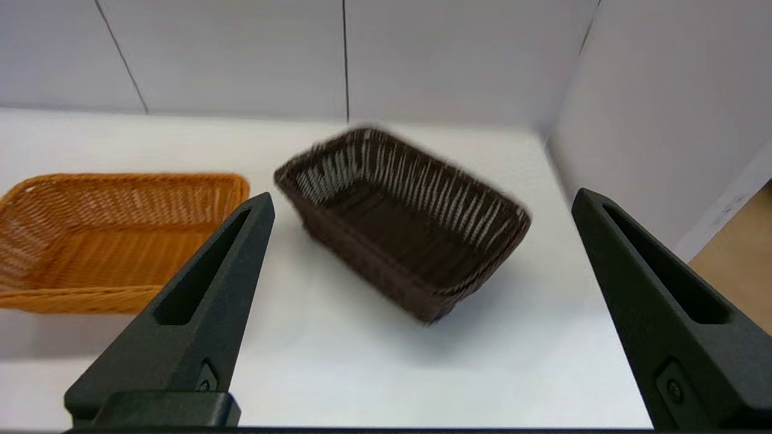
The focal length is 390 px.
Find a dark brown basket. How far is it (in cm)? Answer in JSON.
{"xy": [419, 226], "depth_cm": 56.0}
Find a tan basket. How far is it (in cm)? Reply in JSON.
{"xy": [103, 231], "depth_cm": 53.7}
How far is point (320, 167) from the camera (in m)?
0.547
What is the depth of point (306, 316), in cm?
46.9
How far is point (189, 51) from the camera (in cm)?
66.2
